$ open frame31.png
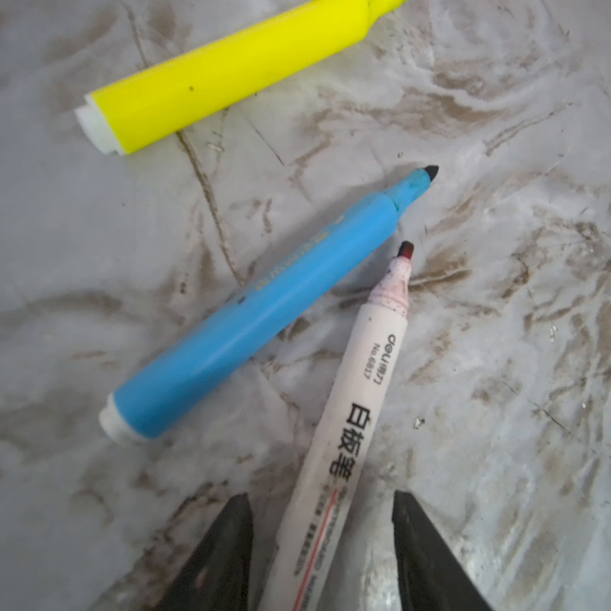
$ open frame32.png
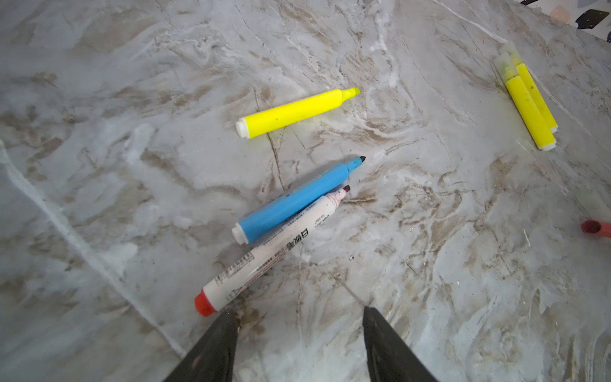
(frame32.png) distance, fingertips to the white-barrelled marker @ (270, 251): 5.3 centimeters
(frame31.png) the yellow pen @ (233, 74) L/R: left
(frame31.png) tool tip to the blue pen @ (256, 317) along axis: 2.2 centimeters
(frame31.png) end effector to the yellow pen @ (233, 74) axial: 6.4 centimeters
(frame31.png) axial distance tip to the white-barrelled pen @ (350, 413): 1.2 centimeters
